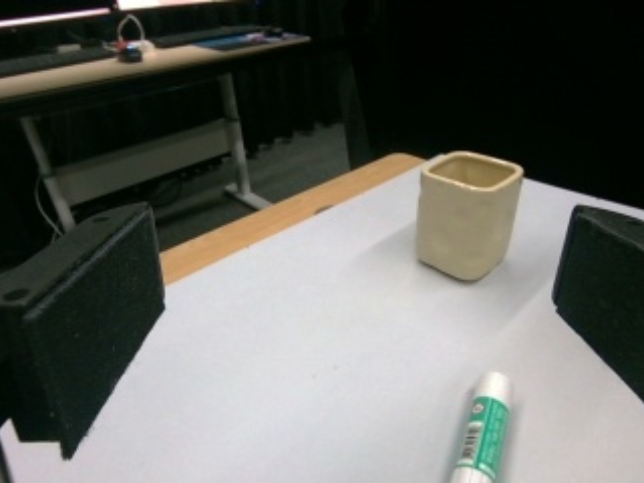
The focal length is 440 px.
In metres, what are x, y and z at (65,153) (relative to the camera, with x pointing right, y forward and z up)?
(-1.066, 1.822, 0.364)

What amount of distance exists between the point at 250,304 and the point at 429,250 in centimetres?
19.2

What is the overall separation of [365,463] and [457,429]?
71mm

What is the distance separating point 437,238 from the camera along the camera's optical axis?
1.440 ft

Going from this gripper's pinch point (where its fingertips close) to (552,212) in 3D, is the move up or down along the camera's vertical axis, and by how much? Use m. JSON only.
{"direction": "up", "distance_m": 0.033}

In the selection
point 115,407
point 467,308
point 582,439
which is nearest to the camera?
point 582,439

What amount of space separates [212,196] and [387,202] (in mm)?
1661

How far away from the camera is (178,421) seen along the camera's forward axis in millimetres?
330

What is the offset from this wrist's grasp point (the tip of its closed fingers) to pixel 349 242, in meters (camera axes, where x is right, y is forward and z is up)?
(0.027, 0.422, -0.006)

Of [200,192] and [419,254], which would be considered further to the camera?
[200,192]

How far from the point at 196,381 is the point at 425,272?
9.95 inches

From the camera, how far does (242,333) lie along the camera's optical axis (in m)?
0.407

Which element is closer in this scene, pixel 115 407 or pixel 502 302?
pixel 115 407

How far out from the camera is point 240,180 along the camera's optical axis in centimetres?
199.8

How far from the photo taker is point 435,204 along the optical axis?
42.3cm

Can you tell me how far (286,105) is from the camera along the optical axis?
255.2 cm

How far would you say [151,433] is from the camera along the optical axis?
32.1cm

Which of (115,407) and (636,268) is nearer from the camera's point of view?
(636,268)

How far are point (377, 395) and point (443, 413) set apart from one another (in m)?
0.051

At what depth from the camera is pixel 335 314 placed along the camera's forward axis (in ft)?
1.384

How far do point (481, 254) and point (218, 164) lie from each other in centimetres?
217.9

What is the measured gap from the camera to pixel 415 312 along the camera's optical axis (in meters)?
0.415

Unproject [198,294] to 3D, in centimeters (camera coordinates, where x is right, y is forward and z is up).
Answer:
(-12.9, 45.8, -5.6)

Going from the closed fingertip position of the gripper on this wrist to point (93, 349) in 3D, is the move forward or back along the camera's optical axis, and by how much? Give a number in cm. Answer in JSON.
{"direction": "back", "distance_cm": 3.4}

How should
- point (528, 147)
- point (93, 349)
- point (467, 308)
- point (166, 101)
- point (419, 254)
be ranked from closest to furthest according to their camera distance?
1. point (93, 349)
2. point (467, 308)
3. point (419, 254)
4. point (528, 147)
5. point (166, 101)

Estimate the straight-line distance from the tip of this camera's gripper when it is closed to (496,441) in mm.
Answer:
239

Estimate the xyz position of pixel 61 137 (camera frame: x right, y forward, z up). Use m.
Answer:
(-1.062, 1.787, 0.423)
